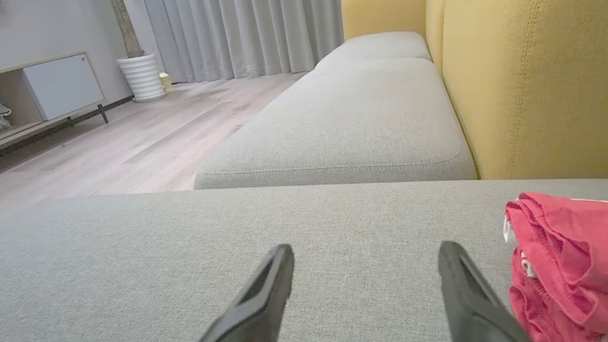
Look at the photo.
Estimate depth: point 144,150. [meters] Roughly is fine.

Around 2.2 m

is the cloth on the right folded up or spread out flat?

folded up

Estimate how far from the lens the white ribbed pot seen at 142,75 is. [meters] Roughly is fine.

Around 3.5 m

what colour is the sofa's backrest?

mustard yellow

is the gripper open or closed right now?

it's open

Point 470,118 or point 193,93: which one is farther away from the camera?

Point 193,93

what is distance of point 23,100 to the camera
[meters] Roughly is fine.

Around 2.5 m

